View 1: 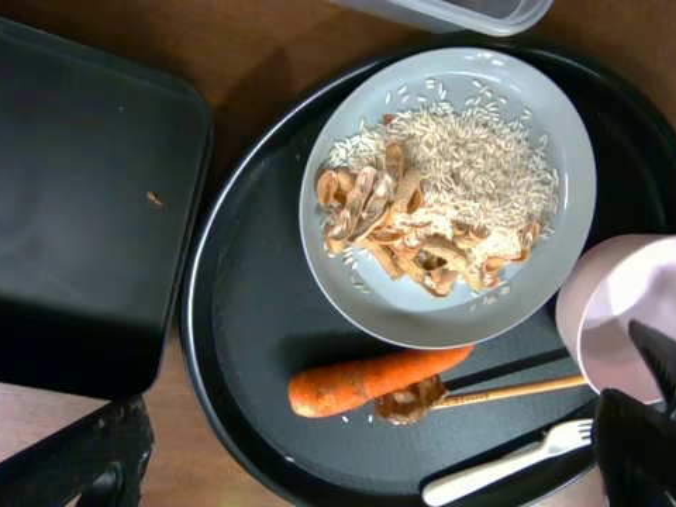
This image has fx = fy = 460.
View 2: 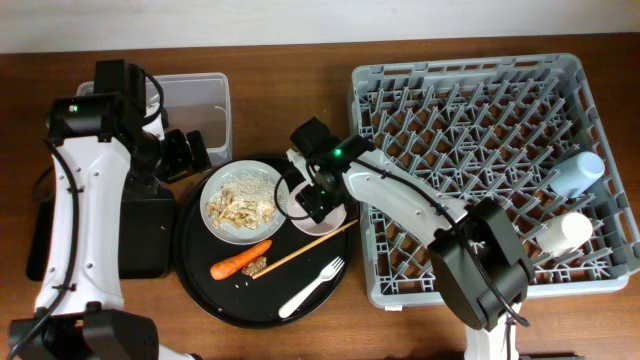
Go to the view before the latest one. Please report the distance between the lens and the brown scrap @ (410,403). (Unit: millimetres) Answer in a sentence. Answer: It's roughly 316 mm from the lens.
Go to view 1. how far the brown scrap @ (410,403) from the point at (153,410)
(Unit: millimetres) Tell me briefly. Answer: Best guess: 179 mm.
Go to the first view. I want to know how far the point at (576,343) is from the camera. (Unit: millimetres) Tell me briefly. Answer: About 279 mm.
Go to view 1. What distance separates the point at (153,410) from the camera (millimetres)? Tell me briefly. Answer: 328 mm from the camera.
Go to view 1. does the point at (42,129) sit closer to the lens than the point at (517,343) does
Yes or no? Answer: Yes.
